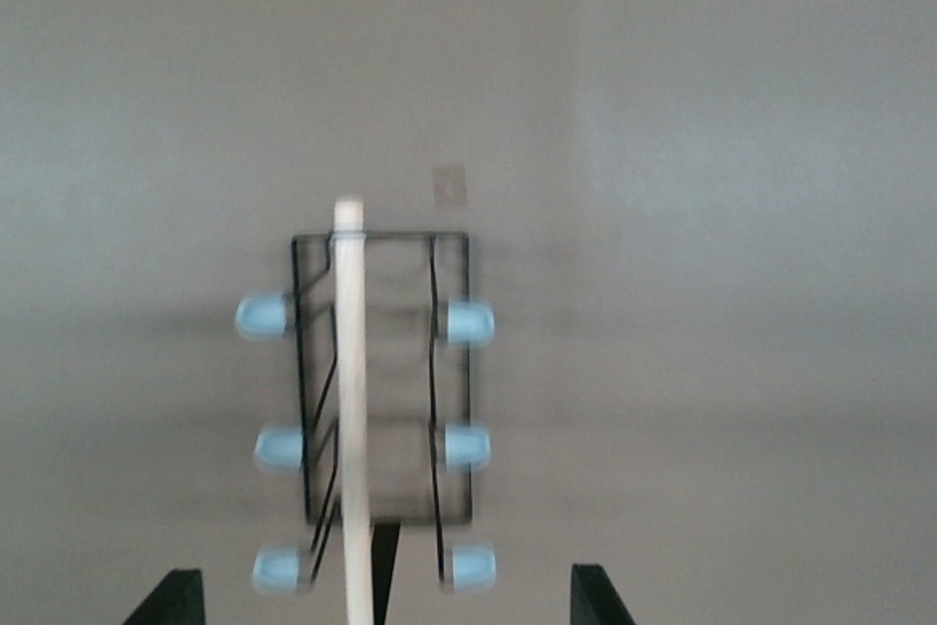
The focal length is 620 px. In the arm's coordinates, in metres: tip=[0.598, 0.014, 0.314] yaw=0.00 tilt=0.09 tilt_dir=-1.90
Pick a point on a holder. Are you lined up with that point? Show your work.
Holder: pixel (455, 257)
Going straight down, the gripper lands at: (428, 352)
Offset right in the image ≈ 0.022 m
Offset up in the image ≈ 0.072 m
Image right, in the arm's axes = (cos(yaw), sin(yaw)) = (cos(0.00), sin(0.00)) = (1.000, 0.000)
Image up, in the arm's axes = (-sin(yaw), cos(yaw)) = (0.000, 1.000)
Move = offset right × image right + offset up × image up = 0.022 × (1.000, 0.000) + 0.072 × (0.000, 1.000) = (0.022, 0.072) m
New position = tip + move = (0.598, 0.014) + (0.022, 0.072) = (0.620, 0.086) m
Distance to move = √(0.022² + 0.072²) = 0.075 m
Lined up (within 0.02 m)? 0.075 ≥ 0.02, so no
